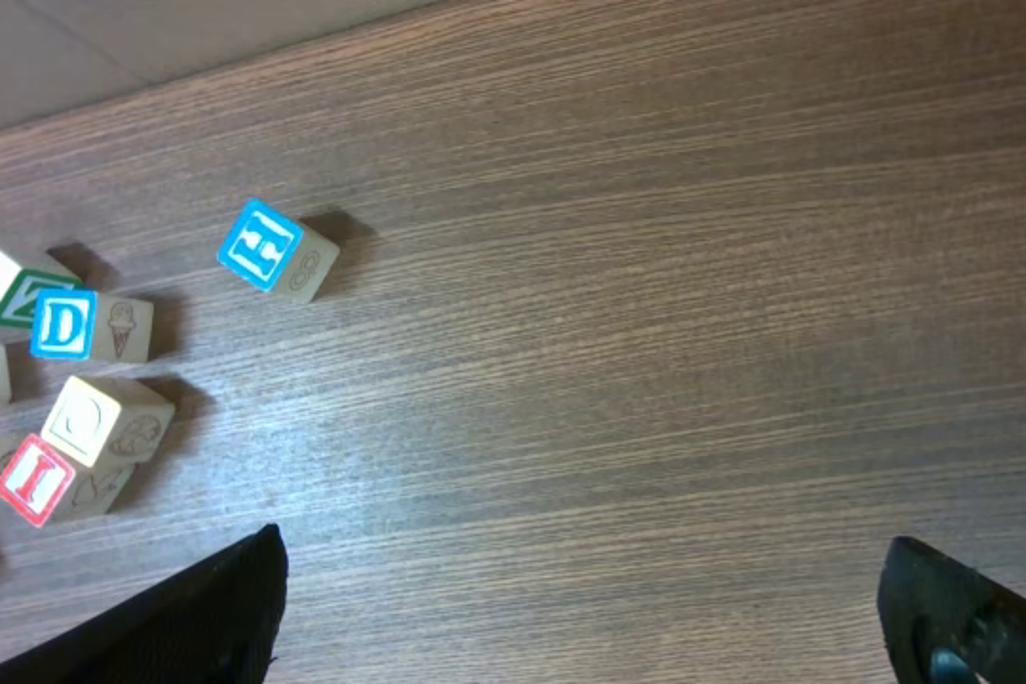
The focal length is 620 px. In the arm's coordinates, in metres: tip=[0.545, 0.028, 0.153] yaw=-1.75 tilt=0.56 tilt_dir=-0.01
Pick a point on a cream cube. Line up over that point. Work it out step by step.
Cream cube: pixel (109, 417)
Spot straight below the gripper: (625, 473)
Offset right in the image ≈ -0.213 m
Offset up in the image ≈ 0.021 m
Image right, in the arm's axes = (cos(yaw), sin(yaw)) = (cos(-1.75), sin(-1.75)) = (-0.178, -0.984)
Image up, in the arm's axes = (-sin(yaw), cos(yaw)) = (0.984, -0.178)
Move = offset right × image right + offset up × image up = -0.213 × (-0.178, -0.984) + 0.021 × (0.984, -0.178) = (0.059, 0.206) m
Goal = tip + move = (0.545, 0.028) + (0.059, 0.206) = (0.604, 0.234) m
Length of the move = √(0.059² + 0.206²) = 0.214 m
Already lined up (within 0.02 m)? 0.214 ≥ 0.02, so no
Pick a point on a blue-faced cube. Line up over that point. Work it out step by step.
Blue-faced cube: pixel (278, 255)
Spot straight below the gripper: (625, 473)
Offset right in the image ≈ -0.139 m
Offset up in the image ≈ 0.088 m
Image right, in the arm's axes = (cos(yaw), sin(yaw)) = (cos(-1.75), sin(-1.75)) = (-0.178, -0.984)
Image up, in the arm's axes = (-sin(yaw), cos(yaw)) = (0.984, -0.178)
Move = offset right × image right + offset up × image up = -0.139 × (-0.178, -0.984) + 0.088 × (0.984, -0.178) = (0.111, 0.121) m
Goal = tip + move = (0.545, 0.028) + (0.111, 0.121) = (0.656, 0.149) m
Length of the move = √(0.111² + 0.121²) = 0.164 m
Already lined up (within 0.02 m)? 0.164 ≥ 0.02, so no
